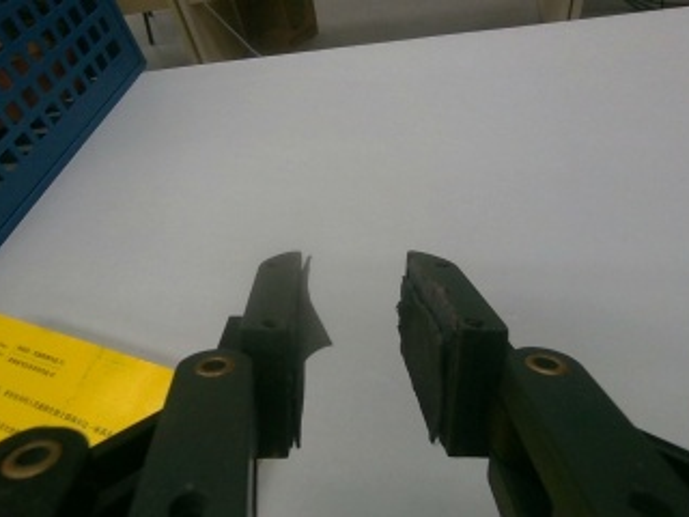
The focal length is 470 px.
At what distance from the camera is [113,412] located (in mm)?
165

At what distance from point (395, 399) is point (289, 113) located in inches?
8.37

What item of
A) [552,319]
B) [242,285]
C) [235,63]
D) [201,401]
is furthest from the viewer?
[235,63]

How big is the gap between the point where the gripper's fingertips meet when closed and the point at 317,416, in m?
0.079

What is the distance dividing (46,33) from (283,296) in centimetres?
34.2

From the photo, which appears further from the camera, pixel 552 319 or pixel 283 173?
pixel 283 173

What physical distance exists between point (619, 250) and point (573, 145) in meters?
0.071

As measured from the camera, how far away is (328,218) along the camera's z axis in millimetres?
239

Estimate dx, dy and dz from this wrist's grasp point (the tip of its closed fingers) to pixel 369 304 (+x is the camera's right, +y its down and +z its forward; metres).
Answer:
(0.009, 0.013, 0.088)

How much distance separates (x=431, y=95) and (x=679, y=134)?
129 millimetres

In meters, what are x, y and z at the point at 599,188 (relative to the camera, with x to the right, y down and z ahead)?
(0.116, -0.032, 0.222)

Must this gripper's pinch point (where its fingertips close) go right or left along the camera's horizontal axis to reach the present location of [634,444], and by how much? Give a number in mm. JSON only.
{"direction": "right", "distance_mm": 33}

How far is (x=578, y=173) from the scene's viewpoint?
0.756ft

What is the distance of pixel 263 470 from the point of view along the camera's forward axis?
0.162 m

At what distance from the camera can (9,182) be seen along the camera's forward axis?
28.1 cm

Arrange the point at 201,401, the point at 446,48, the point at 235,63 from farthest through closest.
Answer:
the point at 235,63 → the point at 446,48 → the point at 201,401

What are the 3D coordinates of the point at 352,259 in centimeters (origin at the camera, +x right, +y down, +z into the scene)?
(0.3, 0.0, 21.8)

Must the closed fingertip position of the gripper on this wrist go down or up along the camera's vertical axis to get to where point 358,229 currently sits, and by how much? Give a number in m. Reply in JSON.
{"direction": "up", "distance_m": 0.021}

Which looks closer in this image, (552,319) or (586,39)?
(552,319)

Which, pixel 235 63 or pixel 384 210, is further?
pixel 235 63

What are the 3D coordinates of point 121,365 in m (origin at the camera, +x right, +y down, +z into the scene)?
(-0.088, 0.042, 0.177)

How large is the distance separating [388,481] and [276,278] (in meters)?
0.097

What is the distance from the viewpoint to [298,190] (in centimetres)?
25.8

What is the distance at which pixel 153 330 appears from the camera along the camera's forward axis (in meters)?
0.211

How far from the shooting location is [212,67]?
0.382 metres

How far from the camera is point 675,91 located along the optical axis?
25.8 centimetres

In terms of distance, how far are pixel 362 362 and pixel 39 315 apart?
0.171 meters
